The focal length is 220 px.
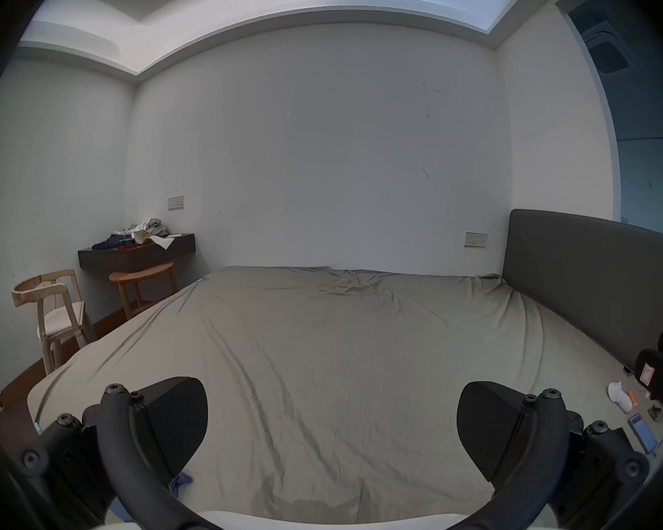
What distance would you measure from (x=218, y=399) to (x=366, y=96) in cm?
162.4

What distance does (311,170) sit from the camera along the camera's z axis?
4.272ft

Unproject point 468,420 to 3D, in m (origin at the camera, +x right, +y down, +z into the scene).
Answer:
(0.056, 0.064, 0.065)

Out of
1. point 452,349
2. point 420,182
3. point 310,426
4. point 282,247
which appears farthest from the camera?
point 282,247

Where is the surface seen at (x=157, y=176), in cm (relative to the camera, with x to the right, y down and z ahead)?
(-145.6, -75.2, 140.6)

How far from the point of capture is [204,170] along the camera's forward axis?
1367 millimetres

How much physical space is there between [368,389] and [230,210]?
1.406 metres

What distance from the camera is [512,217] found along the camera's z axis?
3.759ft

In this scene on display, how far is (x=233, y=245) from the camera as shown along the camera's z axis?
1.483 metres

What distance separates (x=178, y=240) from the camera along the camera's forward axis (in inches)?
51.45

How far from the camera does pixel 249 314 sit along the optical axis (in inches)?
32.58

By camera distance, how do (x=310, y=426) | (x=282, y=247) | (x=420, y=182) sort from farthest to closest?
1. (x=282, y=247)
2. (x=420, y=182)
3. (x=310, y=426)

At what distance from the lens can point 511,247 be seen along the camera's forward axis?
1161mm

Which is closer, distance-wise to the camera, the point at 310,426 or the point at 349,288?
the point at 310,426

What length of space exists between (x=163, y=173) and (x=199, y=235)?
665mm

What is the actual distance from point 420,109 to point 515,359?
1.427 meters

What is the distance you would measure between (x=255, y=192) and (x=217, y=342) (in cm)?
105.0

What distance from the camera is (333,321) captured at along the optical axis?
31.27 inches

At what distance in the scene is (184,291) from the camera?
39.99 inches

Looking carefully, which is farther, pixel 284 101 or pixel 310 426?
pixel 284 101

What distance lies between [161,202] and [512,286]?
2.690 metres

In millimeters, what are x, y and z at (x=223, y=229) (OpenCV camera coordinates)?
(-772, -258, 1461)

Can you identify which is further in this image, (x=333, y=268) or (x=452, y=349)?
(x=333, y=268)
